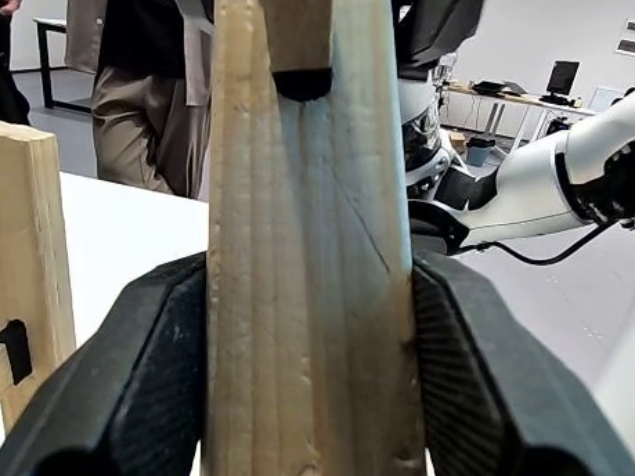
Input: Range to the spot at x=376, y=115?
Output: Measured from the camera, the spot at x=376, y=115 is 9.0cm away.
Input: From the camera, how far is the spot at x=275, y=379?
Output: The spot at x=275, y=379 appears at a camera distance of 8.0cm.
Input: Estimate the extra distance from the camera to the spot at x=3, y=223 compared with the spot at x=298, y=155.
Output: The additional distance from the camera to the spot at x=3, y=223, beyond the spot at x=298, y=155, is 9.9cm.
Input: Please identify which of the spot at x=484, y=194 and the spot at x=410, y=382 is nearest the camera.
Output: Comparing the spot at x=484, y=194 with the spot at x=410, y=382, the nearer to the camera is the spot at x=410, y=382.
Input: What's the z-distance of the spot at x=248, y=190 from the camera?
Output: In camera coordinates, the spot at x=248, y=190 has a depth of 8.6cm.
